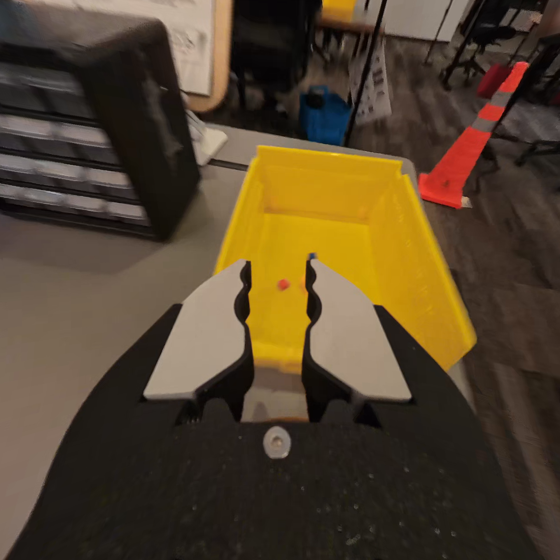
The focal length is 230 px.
estimated depth of the spot at pixel column 435, row 276: 22.7 cm
the spot at pixel column 409, row 196 range from camera: 29.6 cm
less depth (the spot at pixel column 424, row 16 vs the spot at pixel column 17, row 305): the spot at pixel column 17, row 305
